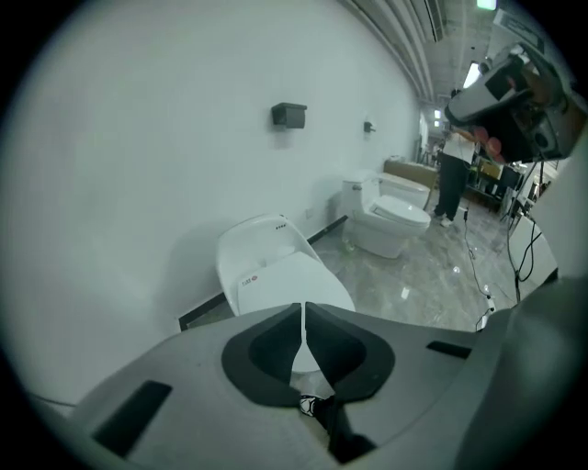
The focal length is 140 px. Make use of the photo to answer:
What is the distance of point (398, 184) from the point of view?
4.527 feet

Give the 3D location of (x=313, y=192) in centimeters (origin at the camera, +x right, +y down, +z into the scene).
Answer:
(11.7, -34.1, 109.0)

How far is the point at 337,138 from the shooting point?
3.314ft

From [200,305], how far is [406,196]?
7.291 ft

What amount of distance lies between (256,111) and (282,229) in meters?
0.63

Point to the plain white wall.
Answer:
(138,184)

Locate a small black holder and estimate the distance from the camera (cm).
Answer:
[288, 115], 58.3 cm

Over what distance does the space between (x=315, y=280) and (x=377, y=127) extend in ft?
6.48

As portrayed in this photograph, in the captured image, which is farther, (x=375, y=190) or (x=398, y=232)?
(x=375, y=190)

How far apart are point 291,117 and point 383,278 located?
4.031 feet

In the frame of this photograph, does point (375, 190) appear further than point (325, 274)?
Yes

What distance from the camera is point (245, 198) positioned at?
740 millimetres

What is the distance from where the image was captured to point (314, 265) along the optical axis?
1.857ft

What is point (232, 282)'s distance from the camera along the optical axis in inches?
19.43

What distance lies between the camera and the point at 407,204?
98.2 centimetres

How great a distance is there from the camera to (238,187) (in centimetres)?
68.6

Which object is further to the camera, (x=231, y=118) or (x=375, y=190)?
(x=375, y=190)

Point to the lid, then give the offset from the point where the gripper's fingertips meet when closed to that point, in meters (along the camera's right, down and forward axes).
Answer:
[291, 280], offset (-0.036, 0.120, 0.399)

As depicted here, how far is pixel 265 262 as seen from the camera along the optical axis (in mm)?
597

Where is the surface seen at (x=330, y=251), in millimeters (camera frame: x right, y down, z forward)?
(283, 159, 1248)
